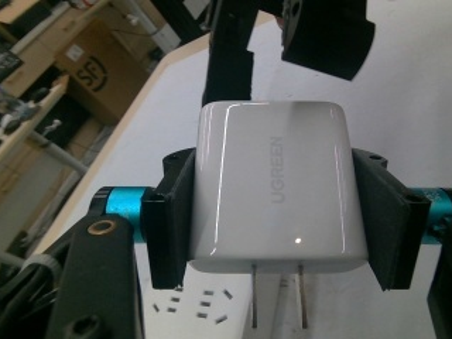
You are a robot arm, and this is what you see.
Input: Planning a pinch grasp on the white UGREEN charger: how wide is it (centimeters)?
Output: 5.0 cm
